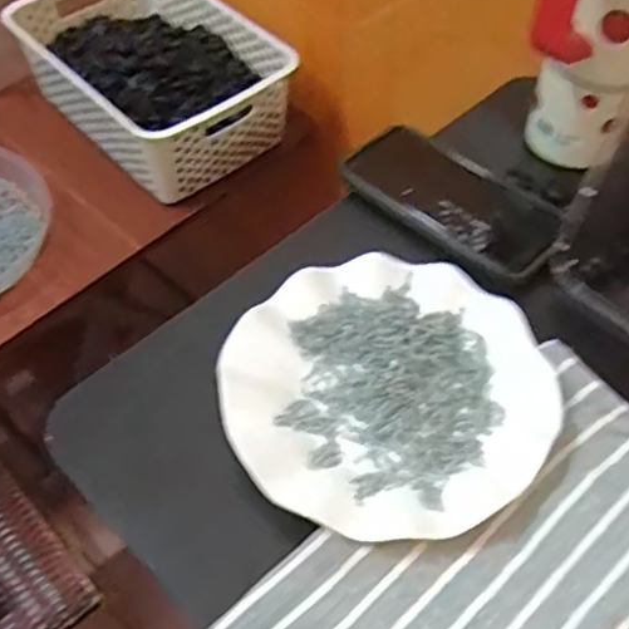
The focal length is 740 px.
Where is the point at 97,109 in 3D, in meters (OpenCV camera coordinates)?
(-0.236, -0.222, 0.810)

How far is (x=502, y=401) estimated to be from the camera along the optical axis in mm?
429

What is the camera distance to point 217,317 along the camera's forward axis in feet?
1.604

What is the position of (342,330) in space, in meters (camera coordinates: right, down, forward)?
(0.017, 0.010, 0.462)

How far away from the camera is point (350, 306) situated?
471mm

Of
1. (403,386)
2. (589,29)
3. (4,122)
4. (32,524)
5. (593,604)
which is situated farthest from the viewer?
(4,122)

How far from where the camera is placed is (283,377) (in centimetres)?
43.7

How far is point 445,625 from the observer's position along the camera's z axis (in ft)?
1.203

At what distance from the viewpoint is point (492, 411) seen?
0.426 metres

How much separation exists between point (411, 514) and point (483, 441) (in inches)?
2.44

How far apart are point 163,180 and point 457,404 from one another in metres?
0.482

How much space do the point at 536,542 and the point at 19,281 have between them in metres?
0.583

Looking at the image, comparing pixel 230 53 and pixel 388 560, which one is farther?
pixel 230 53

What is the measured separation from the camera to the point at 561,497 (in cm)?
40.6

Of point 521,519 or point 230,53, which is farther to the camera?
point 230,53

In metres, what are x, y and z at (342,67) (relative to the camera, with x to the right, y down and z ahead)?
(0.030, -0.272, 0.820)

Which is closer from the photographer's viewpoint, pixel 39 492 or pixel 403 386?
pixel 403 386

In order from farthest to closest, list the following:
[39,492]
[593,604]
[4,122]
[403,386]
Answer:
1. [39,492]
2. [4,122]
3. [403,386]
4. [593,604]

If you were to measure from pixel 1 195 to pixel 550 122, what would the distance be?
0.603m

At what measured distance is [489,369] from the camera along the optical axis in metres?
0.442

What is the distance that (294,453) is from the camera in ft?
1.332

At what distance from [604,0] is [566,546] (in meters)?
0.335

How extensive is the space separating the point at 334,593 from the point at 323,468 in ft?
0.213
